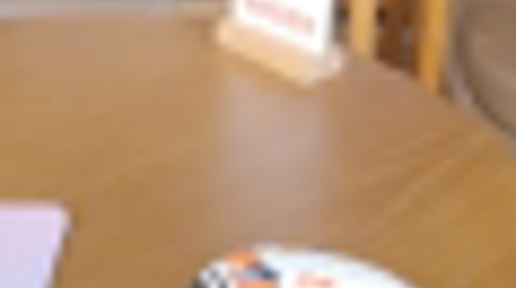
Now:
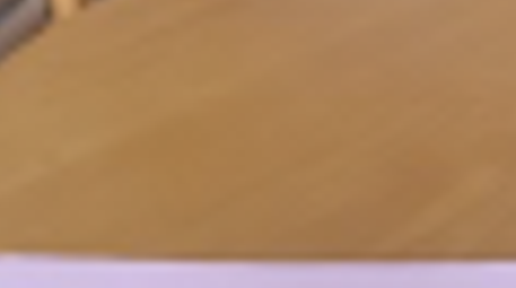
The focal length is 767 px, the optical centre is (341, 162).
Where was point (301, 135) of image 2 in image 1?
out of view
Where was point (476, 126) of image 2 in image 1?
out of view
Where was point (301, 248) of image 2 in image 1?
out of view
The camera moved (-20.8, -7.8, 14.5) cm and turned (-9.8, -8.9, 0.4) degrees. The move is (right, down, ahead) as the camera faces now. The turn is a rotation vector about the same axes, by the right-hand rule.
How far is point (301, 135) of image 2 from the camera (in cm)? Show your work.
Match in image 1: out of view, so can't triangulate
Depth ~ 32.2 cm
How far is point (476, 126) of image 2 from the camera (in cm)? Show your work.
Match in image 1: out of view, so can't triangulate
Depth ~ 32.6 cm
